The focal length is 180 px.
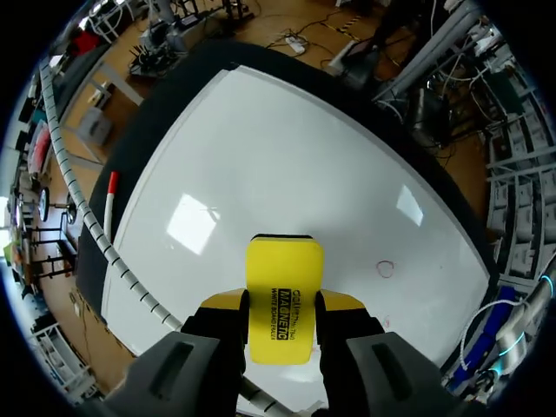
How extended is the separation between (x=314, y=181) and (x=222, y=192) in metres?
0.116

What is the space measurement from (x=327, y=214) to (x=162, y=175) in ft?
0.773

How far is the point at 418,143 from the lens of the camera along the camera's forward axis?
0.242 m

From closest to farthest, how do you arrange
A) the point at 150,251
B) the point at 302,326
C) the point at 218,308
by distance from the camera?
1. the point at 218,308
2. the point at 302,326
3. the point at 150,251

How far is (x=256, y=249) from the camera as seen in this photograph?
0.343 feet

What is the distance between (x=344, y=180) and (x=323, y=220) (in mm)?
60

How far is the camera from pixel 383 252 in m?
0.229

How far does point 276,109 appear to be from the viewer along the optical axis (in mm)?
229

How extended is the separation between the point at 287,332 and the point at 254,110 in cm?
25.8

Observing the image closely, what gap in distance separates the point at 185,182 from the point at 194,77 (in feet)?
0.655

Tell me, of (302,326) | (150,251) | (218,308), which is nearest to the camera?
(218,308)

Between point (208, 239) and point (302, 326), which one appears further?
point (208, 239)

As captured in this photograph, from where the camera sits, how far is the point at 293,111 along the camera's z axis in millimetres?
230

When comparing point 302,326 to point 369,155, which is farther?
point 369,155

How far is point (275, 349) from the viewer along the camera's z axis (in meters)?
0.102

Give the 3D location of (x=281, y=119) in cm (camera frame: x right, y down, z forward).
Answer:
(-0.2, -12.8, 22.8)

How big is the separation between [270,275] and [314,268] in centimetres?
2.7

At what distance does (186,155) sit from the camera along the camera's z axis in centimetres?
22.0

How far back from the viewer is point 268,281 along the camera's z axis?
0.103 m

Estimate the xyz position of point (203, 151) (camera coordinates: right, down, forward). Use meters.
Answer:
(-0.107, -0.083, 0.222)

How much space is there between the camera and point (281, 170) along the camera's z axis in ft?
0.740

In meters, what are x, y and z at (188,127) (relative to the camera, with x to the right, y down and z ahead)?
(-0.139, -0.125, 0.222)
